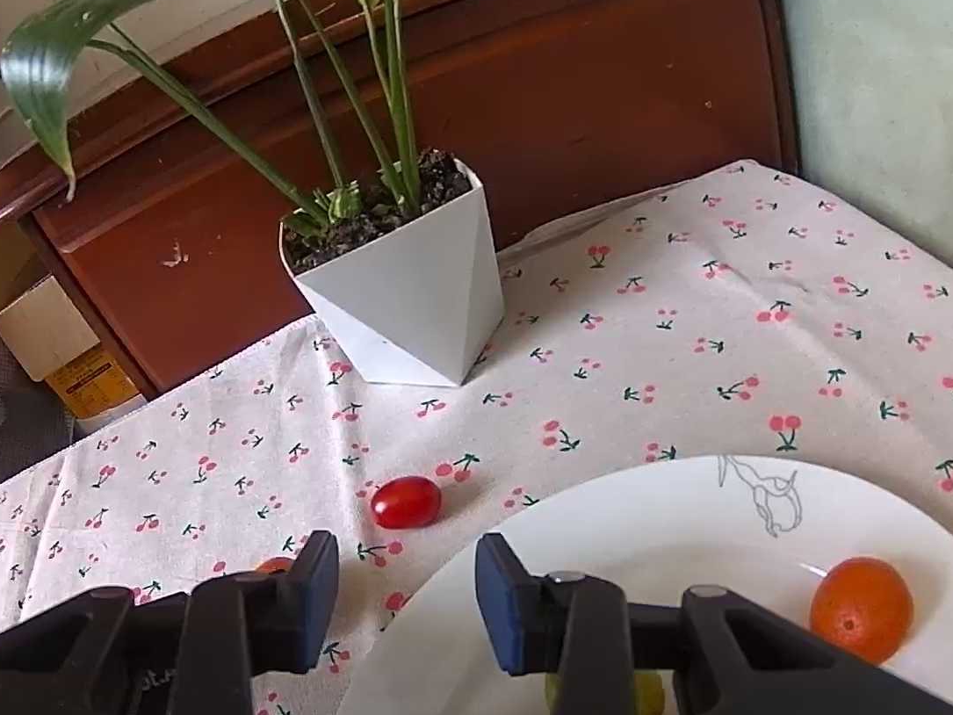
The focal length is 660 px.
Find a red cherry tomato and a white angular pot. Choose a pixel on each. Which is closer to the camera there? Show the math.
Red cherry tomato: pixel (406, 502), depth ≈ 24.1 cm
White angular pot: pixel (410, 296), depth ≈ 27.1 cm
Compare the depths: 24.1 < 27.1
Closer to the camera: red cherry tomato
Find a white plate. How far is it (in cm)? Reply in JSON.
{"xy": [674, 507], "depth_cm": 19.2}
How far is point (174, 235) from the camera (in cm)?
33.2
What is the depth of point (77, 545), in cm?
31.7
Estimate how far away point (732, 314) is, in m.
0.262
